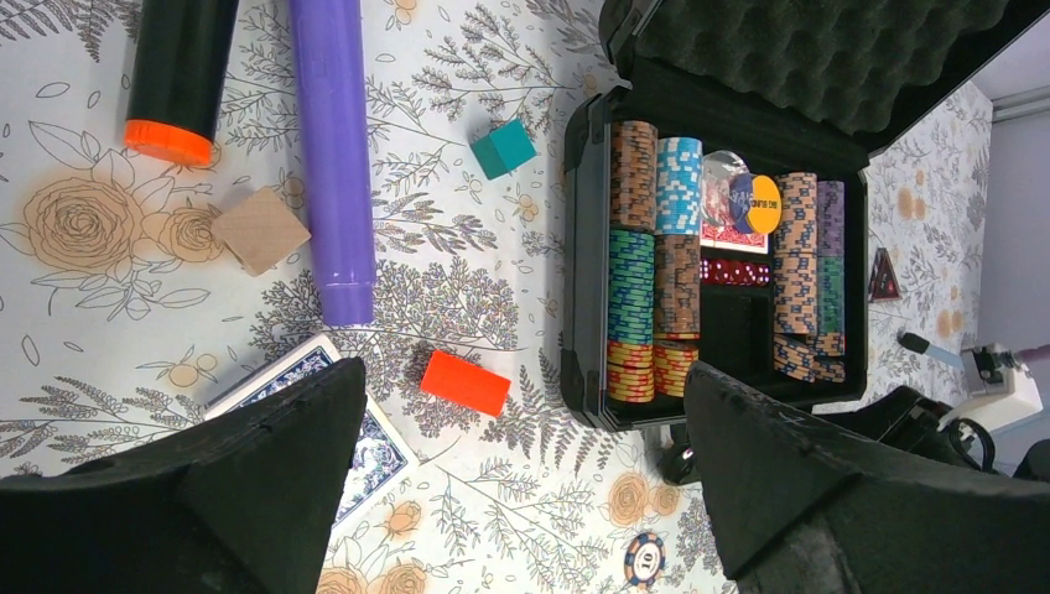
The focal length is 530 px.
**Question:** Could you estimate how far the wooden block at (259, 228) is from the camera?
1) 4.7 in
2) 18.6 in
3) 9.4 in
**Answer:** 3

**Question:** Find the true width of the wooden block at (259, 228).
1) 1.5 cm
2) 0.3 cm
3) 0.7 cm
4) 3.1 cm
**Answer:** 4

